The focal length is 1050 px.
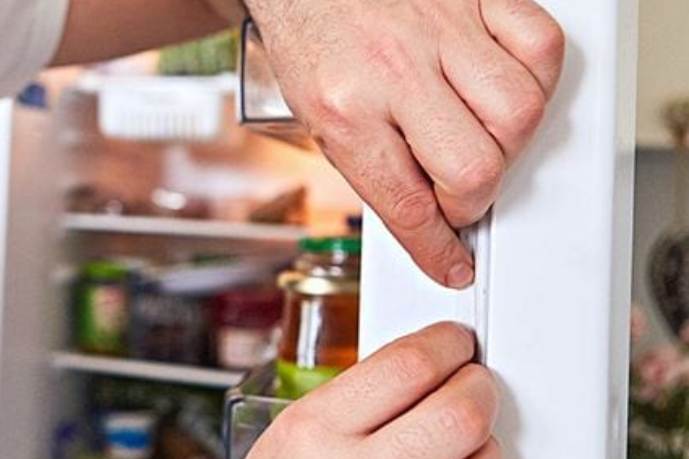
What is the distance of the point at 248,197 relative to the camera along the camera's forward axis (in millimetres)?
2164

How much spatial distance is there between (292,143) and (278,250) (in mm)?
1487

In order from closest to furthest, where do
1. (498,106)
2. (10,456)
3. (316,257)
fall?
(498,106)
(316,257)
(10,456)

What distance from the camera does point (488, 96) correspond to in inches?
15.2

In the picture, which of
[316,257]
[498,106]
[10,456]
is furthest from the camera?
[10,456]

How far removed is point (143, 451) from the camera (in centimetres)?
204

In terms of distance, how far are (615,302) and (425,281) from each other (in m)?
0.07

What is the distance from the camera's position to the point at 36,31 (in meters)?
0.83

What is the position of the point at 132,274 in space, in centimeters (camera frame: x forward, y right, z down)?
(206, -42, 9)

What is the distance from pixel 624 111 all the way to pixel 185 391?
5.90 feet

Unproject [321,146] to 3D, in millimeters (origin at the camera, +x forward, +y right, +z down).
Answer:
(453, -10, -36)

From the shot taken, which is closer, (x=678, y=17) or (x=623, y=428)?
(x=623, y=428)

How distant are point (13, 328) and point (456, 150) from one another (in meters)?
1.68

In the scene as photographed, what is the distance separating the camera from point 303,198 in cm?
198

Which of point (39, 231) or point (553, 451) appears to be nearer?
point (553, 451)

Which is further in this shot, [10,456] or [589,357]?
[10,456]

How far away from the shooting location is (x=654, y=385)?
1.06 metres

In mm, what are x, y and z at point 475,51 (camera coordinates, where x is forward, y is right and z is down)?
(396, 49, -66)

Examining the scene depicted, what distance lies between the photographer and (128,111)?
1972mm

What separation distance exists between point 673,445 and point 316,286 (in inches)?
23.5

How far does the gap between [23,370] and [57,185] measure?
37 cm

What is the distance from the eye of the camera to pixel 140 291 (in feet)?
6.63

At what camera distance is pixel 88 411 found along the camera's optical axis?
7.06 feet
